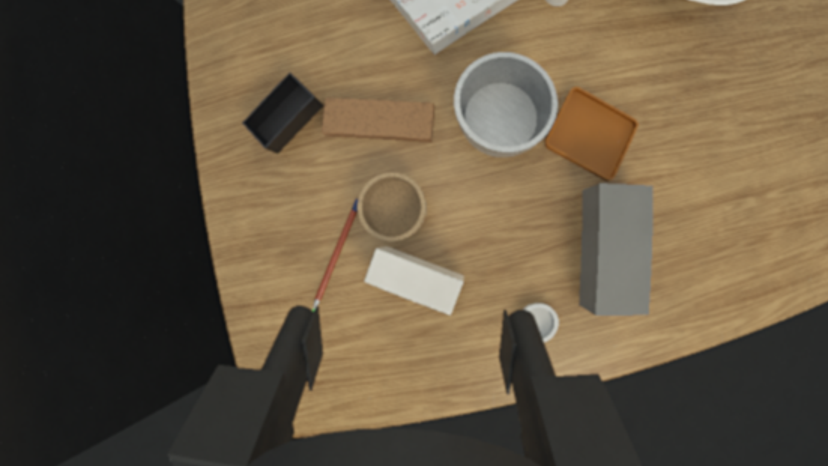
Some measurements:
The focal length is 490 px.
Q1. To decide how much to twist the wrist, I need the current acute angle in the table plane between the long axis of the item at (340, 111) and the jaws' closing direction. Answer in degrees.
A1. 4°

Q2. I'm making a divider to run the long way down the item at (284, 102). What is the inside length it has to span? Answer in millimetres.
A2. 69 millimeters

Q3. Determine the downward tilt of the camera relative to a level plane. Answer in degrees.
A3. 84°

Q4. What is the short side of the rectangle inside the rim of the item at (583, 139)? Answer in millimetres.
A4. 67 millimeters

